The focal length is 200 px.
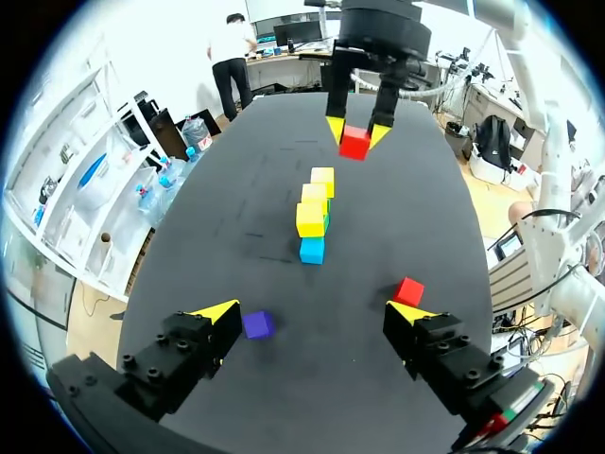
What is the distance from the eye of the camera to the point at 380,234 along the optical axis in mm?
304

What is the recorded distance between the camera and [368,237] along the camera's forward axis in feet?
0.99

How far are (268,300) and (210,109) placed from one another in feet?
9.86

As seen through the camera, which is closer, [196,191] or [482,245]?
[482,245]

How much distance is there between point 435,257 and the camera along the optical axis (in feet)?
0.89

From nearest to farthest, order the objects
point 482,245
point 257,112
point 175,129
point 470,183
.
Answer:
point 482,245 → point 257,112 → point 470,183 → point 175,129

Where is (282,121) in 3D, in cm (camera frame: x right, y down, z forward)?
(-8.8, -32.8, 52.6)

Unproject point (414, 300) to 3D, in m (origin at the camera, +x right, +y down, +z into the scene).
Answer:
(0.130, 0.087, 0.218)

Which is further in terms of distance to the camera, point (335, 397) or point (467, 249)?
point (467, 249)

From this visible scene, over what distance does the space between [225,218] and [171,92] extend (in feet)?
7.86

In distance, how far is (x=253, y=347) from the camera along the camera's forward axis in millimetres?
232

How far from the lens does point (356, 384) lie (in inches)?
7.66

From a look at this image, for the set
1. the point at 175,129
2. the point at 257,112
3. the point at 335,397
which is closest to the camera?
the point at 335,397

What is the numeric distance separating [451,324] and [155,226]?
1.59m

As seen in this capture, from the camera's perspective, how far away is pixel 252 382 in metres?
0.20

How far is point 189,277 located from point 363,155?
1.077ft

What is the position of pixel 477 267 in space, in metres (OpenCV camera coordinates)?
(0.286, 0.062, 0.250)

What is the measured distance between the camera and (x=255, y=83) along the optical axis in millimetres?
2568

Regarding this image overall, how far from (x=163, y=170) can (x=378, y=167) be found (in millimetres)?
1471

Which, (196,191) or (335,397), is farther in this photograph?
(196,191)

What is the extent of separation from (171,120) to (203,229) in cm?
180.0

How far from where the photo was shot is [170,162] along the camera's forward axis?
1174 millimetres

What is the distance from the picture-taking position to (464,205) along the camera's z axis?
315mm
